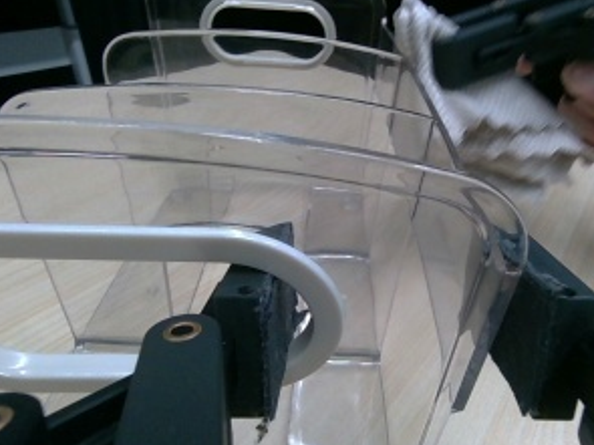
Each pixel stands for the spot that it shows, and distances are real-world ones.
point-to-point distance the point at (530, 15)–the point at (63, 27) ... 80.8 in
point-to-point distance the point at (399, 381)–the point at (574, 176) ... 11.5 in
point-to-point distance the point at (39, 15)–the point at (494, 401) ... 83.6 in
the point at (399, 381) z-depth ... 7.8 in
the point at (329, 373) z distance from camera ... 8.0 in
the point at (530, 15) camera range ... 7.3 in
